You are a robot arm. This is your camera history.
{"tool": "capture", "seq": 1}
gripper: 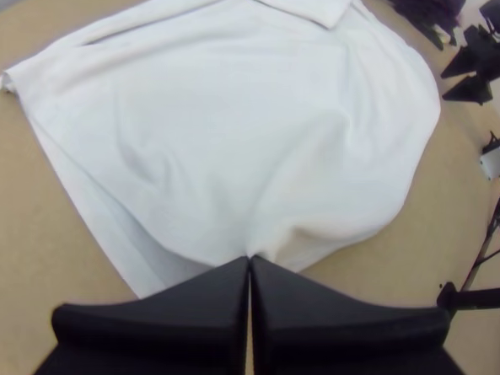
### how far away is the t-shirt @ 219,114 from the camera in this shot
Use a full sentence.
The range from the camera to the t-shirt @ 219,114 is 30.9 centimetres.

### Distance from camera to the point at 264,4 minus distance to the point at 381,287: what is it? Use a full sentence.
From the camera, the point at 264,4 is more distant than the point at 381,287 by 9.6 centimetres.

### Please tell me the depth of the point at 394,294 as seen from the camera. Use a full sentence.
The range from the camera to the point at 394,294 is 30.6 centimetres.

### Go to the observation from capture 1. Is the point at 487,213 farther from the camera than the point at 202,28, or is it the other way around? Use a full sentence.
Of the point at 487,213 and the point at 202,28, the one with the larger depth is the point at 487,213.

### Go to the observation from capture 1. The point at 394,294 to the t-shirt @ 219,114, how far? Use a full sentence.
As the crow flies, the point at 394,294 to the t-shirt @ 219,114 is 29.6 centimetres.

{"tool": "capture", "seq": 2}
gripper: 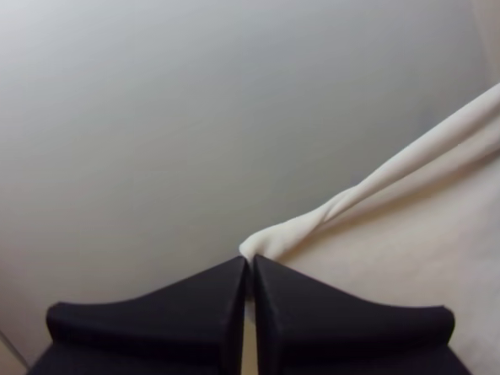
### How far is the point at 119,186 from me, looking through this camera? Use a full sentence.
In this image, the depth of the point at 119,186 is roughly 53.5 centimetres.

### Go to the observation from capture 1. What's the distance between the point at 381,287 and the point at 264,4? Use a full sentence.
In the real scene, the point at 381,287 and the point at 264,4 are separated by 44.3 centimetres, point to point.

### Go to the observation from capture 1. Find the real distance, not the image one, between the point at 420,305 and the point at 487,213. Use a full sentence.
The Euclidean distance from the point at 420,305 to the point at 487,213 measures 27.8 centimetres.

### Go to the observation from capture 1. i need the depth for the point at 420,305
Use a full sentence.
From the lens, the point at 420,305 is about 31.3 centimetres away.

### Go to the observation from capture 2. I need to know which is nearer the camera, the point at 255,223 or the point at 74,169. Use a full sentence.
Comparing the point at 255,223 and the point at 74,169, the smaller distance from the camera belongs to the point at 74,169.

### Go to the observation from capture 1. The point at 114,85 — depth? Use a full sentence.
The point at 114,85 is at a depth of 28.5 centimetres.

